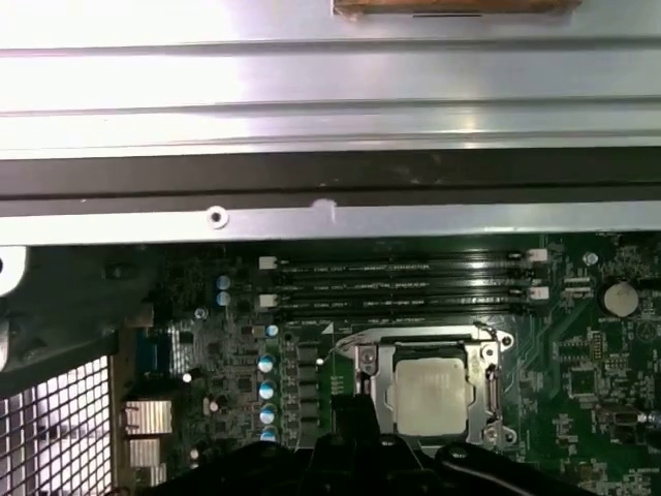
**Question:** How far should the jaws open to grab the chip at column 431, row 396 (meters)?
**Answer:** I'd estimate 0.043 m.

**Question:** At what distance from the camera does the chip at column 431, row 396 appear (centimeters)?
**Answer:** I'd say 22.8 cm.

